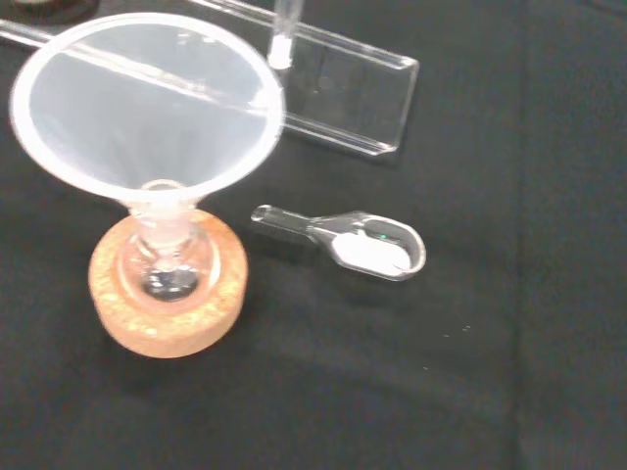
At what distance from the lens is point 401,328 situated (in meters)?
0.35

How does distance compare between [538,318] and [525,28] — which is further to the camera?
[525,28]

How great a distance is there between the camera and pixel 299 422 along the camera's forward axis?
1.025ft

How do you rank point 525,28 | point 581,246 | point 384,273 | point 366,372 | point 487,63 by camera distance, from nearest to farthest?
point 366,372 → point 384,273 → point 581,246 → point 487,63 → point 525,28

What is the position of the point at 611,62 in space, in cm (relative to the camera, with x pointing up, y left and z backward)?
(14.9, -25.3, -51.7)

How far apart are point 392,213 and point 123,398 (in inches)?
7.74

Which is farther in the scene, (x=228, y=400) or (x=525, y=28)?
(x=525, y=28)

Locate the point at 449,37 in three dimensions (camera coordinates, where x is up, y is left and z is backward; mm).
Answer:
(163, -109, -494)

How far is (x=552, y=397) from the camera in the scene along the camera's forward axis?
1.136ft

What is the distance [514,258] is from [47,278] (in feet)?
0.93

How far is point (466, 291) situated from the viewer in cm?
37.2

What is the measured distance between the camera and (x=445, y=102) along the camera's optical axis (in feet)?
1.49

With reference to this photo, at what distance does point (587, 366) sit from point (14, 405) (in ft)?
1.03

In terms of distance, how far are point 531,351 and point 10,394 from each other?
285mm

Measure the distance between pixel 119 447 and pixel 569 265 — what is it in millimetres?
294

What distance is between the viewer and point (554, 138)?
456 mm

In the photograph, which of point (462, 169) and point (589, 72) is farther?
point (589, 72)

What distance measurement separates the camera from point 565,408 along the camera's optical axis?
0.34 metres

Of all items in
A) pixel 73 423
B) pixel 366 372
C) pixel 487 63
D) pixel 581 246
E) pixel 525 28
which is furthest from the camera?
pixel 525 28

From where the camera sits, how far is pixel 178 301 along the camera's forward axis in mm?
304

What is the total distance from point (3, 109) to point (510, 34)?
395mm

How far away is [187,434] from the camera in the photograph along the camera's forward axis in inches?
11.79

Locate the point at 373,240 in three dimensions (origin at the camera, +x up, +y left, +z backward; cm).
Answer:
(-0.3, -3.5, -36.0)
